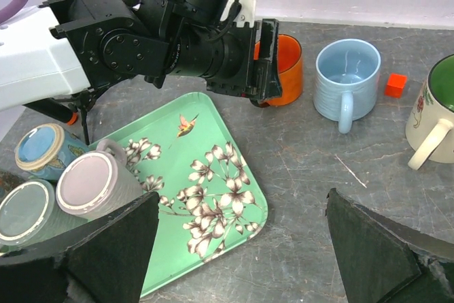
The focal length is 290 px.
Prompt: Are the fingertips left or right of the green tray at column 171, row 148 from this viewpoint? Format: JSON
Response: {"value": "right"}

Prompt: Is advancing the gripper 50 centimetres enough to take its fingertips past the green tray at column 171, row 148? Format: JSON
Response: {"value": true}

